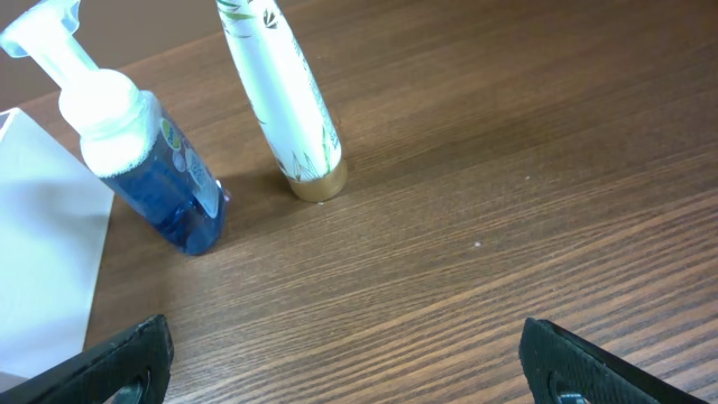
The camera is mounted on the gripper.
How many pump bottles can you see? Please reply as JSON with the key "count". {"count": 1}
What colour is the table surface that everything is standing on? The table surface is brown.
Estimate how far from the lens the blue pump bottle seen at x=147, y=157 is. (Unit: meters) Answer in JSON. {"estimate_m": 0.217}
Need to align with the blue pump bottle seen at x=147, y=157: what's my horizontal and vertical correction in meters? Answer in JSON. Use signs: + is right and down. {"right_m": -0.126, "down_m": -0.005}
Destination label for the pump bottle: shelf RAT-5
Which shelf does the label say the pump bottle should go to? Shelf RAT-5
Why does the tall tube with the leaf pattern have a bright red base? Its base is gold, not red.
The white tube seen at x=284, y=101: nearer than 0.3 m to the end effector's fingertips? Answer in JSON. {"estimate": true}
